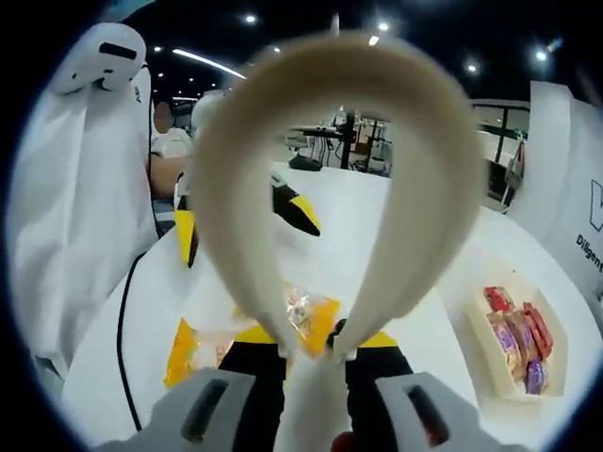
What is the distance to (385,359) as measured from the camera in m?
0.069

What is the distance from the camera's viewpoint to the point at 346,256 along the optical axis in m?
0.224

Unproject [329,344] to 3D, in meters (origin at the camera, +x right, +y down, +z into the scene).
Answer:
(0.012, 0.078, 0.126)

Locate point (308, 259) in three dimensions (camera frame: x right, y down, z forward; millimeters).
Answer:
(-3, 27, 210)

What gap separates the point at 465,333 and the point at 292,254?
0.205 m

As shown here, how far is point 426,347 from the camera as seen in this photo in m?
0.126

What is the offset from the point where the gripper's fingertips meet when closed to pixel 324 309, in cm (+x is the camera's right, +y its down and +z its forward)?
(-0.1, 0.4, 2.1)

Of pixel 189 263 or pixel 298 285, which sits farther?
pixel 298 285

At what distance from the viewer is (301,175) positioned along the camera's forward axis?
0.496m

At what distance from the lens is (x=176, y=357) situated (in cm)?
8.6

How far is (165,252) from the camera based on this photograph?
7.14 inches

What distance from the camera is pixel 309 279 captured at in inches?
7.28

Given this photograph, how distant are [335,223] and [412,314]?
6.73 inches

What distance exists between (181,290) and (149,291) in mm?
36

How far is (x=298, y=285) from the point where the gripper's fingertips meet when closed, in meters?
0.054

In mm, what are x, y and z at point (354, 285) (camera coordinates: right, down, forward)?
(41, 50, 184)

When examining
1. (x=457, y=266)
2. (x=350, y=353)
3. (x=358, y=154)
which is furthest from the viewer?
(x=358, y=154)

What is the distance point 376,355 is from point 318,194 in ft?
1.122

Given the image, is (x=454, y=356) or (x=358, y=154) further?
(x=358, y=154)

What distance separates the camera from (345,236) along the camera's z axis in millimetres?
260

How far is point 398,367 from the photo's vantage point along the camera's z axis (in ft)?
0.204

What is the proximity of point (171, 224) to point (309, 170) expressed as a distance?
39.4 cm

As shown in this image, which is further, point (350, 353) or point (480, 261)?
point (480, 261)

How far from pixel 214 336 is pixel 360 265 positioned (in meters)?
0.162

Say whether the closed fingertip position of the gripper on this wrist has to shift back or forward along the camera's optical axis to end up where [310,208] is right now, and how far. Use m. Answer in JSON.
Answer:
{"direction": "forward", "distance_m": 0.098}

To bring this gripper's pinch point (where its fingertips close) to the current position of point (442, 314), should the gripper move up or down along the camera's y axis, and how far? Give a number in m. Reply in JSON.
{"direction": "down", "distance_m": 0.025}

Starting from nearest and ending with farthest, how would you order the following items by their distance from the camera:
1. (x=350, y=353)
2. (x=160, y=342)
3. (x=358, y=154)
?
(x=350, y=353) < (x=160, y=342) < (x=358, y=154)
